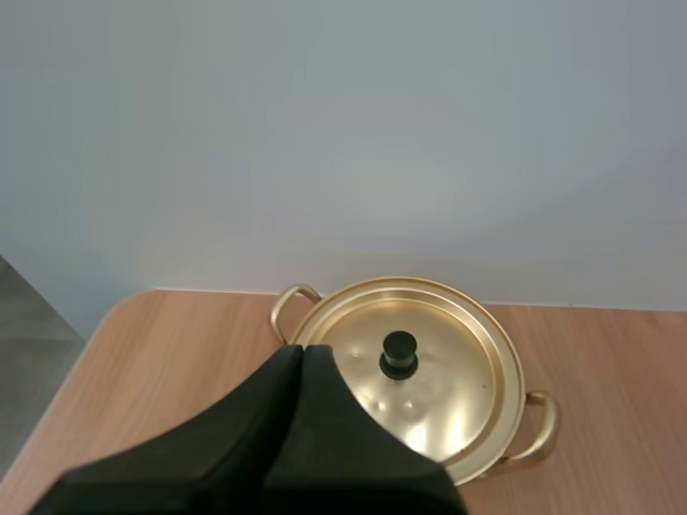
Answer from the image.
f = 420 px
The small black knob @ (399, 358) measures 0.022 m across.
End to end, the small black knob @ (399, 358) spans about 0.034 m.
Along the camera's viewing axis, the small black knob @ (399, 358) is 0.281 m out.
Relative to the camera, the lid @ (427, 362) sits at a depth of 0.303 m.
